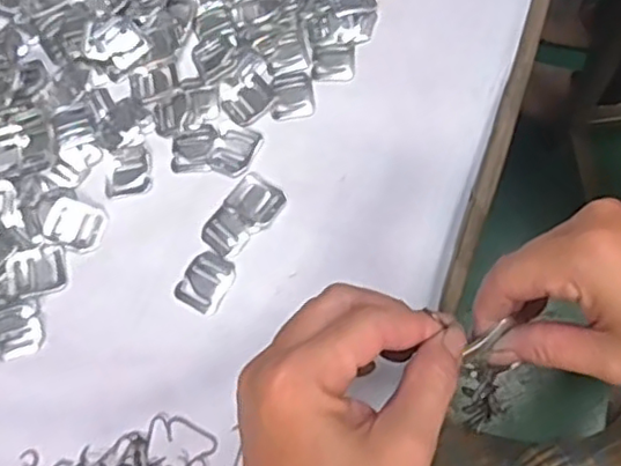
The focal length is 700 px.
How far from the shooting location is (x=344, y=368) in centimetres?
26.4

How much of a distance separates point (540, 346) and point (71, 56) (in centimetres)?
40.4

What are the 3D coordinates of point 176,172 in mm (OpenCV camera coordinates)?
(-89, -43, 496)

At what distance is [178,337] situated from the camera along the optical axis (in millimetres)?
466

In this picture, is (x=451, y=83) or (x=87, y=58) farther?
(x=87, y=58)

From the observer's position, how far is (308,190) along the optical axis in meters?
0.47

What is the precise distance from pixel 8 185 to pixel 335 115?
0.22m

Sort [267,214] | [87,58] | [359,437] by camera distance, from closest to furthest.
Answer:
[359,437]
[267,214]
[87,58]

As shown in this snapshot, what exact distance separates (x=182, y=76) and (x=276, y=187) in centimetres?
11.5

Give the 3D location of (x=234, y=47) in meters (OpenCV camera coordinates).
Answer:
(-0.055, -0.135, 0.510)

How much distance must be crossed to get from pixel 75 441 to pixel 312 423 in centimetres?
25.3

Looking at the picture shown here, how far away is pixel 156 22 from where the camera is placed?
0.52m

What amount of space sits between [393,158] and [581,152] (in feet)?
2.35

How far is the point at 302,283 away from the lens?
1.490 feet

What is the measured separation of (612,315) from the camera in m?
0.25

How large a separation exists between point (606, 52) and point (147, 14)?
775mm

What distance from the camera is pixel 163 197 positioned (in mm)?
495

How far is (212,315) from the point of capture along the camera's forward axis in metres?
0.47

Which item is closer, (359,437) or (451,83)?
(359,437)

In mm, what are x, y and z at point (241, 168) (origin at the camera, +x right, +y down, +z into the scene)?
(-45, -45, 483)

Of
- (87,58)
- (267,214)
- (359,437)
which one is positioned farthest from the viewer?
(87,58)

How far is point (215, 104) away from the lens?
50.2 cm

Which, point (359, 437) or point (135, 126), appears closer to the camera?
point (359, 437)
